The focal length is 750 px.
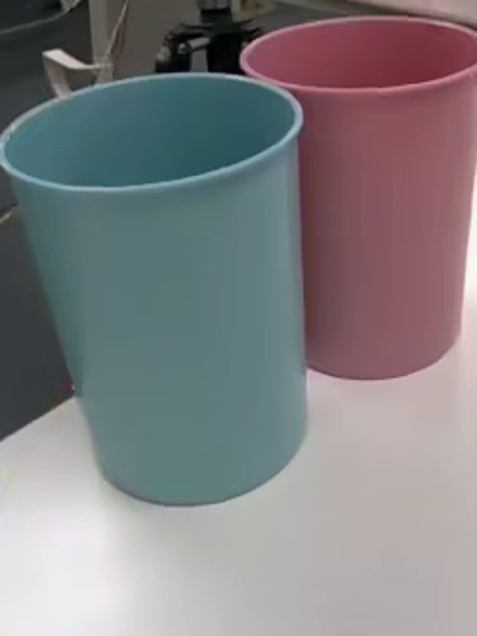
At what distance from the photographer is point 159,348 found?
0.394 metres

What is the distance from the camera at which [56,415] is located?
0.554 m

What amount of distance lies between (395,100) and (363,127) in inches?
0.94

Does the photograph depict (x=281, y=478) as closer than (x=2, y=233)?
Yes

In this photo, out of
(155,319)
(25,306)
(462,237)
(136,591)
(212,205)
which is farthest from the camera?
(25,306)

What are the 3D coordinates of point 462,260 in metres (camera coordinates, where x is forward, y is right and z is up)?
(0.534, 0.163, 0.042)

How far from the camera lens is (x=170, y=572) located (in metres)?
0.439

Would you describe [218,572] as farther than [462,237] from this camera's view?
No

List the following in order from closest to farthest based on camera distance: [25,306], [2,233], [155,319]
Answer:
[155,319] → [25,306] → [2,233]

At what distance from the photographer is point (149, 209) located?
1.132 ft

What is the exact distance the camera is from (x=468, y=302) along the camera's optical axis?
0.615m

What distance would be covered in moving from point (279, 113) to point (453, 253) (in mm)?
169

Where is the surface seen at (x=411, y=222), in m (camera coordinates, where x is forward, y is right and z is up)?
(0.471, 0.111, 0.061)

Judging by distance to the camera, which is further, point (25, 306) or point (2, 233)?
point (2, 233)

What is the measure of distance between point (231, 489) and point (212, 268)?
16.5cm

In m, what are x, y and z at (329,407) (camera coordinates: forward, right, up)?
(0.534, 0.065, -0.063)

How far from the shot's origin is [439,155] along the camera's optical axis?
1.476 ft

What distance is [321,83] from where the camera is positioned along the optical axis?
55.8 centimetres

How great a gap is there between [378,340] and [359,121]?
16.7 centimetres

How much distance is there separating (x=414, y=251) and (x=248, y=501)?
0.630 ft

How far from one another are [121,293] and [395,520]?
0.213 meters

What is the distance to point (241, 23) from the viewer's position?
92.8 cm

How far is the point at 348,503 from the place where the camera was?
1.518ft
